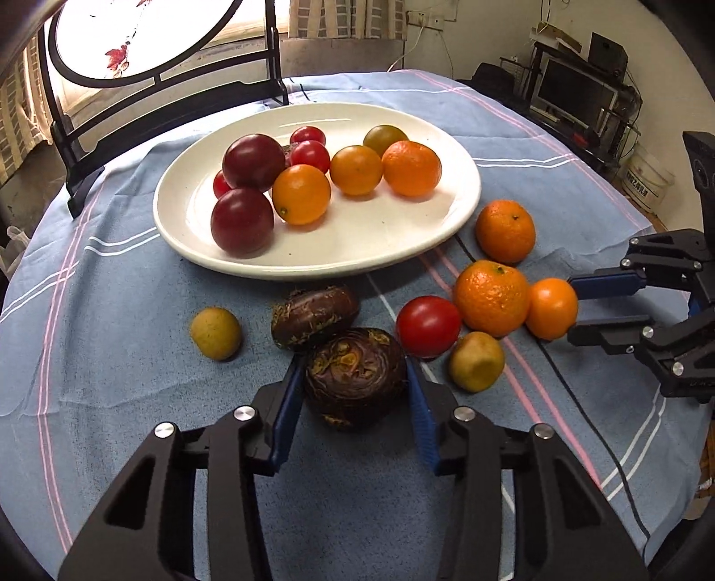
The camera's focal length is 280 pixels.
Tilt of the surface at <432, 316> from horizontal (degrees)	10
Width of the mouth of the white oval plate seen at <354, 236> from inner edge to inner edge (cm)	24.5
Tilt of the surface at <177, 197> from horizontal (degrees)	51
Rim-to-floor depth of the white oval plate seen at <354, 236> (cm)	2.9
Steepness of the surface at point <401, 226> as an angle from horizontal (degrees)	4
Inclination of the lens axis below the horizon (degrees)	55
